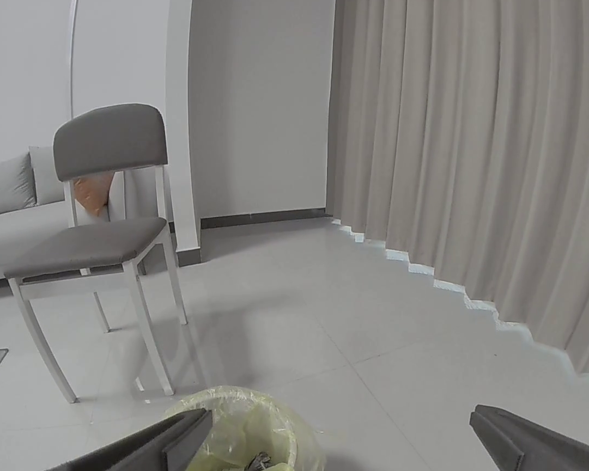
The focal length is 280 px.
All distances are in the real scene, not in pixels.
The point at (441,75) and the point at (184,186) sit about 1.43 metres from each other.
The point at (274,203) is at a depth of 2.41 metres.
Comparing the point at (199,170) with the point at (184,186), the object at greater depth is the point at (199,170).
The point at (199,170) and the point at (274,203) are 0.66 metres apart.
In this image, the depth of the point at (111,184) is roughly 1.33 metres.
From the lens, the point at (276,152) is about 2.30 metres away.
